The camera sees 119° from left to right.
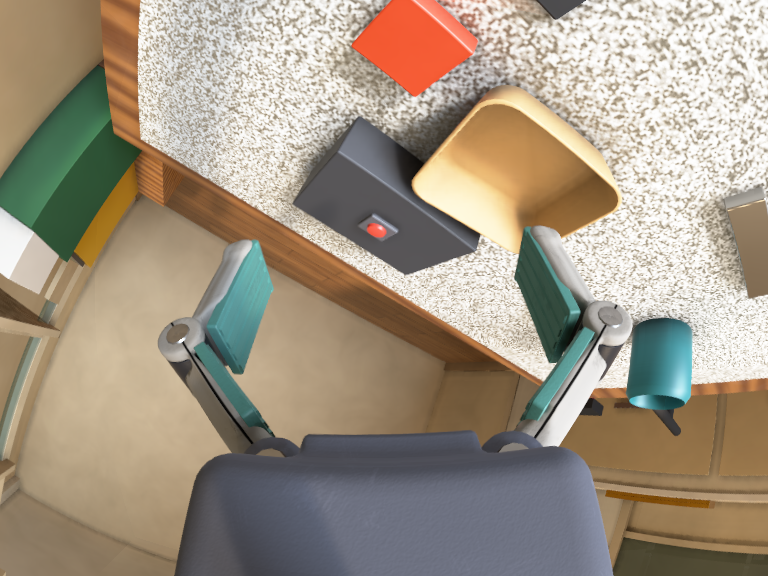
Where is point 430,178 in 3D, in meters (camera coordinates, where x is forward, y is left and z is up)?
(0.306, -0.040, 0.094)

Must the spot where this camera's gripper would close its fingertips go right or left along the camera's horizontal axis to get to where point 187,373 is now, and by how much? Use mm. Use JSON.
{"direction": "left", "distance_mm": 60}

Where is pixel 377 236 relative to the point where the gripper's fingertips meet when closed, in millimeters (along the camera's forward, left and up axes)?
(229, 9, 40)

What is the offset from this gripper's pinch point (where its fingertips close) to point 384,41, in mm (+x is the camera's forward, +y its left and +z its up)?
(66, 2, 148)

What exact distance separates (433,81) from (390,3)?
0.062 meters

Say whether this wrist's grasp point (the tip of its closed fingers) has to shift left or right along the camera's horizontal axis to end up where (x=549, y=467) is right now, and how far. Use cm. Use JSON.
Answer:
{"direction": "right", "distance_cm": 2.4}

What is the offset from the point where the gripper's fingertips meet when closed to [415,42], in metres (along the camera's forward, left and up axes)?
(0.060, -0.017, 0.143)

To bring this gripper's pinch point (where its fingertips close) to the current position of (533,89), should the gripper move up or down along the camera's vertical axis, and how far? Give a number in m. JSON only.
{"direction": "up", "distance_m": 0.127}

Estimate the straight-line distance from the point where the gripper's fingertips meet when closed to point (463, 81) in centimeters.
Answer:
17.8

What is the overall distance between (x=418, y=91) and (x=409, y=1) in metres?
0.070

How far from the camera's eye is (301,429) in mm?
2921

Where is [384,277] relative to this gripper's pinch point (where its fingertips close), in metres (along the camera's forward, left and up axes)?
(0.450, 0.002, 0.005)

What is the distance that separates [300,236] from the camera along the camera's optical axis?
572 mm

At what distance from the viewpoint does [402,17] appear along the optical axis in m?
0.182

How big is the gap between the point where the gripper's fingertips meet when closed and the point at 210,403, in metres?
0.081

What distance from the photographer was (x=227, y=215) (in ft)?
7.855

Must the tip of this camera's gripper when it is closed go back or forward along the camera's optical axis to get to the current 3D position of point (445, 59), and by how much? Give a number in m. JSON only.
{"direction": "forward", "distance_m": 0.065}

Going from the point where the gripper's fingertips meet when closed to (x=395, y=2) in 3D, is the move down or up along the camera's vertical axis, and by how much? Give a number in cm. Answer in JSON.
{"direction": "up", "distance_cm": 15.8}

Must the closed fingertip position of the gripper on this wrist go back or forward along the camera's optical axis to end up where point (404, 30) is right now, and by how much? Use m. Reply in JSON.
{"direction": "forward", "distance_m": 0.054}

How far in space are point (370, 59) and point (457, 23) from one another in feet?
0.211
